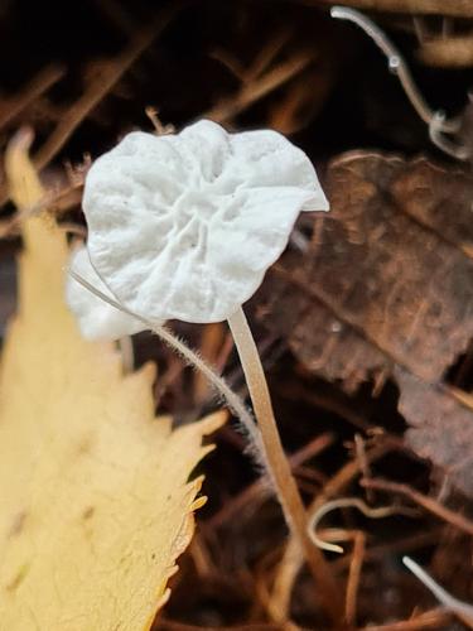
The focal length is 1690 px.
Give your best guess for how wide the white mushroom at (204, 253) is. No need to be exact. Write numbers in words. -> one centimetre
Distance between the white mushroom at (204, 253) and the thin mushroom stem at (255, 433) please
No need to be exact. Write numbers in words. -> one centimetre
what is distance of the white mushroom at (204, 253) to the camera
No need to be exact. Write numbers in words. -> eight centimetres
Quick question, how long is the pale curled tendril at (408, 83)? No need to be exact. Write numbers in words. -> one centimetre
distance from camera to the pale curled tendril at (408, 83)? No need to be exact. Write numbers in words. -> nine centimetres
